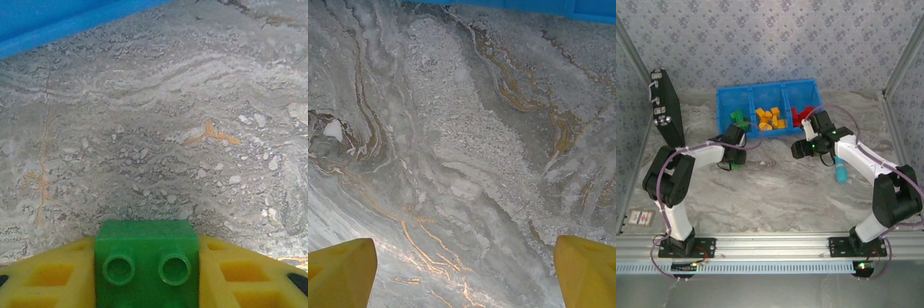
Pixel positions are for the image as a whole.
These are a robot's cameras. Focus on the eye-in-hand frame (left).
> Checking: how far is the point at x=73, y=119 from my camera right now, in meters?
roughly 0.09 meters
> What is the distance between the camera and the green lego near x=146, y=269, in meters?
roughly 0.08 meters
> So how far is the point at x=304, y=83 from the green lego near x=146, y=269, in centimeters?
roughly 9 centimeters
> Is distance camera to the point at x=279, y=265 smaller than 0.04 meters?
no
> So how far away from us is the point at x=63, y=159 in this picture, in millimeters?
roughly 93 millimeters
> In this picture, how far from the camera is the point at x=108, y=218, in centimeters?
roughly 9 centimeters
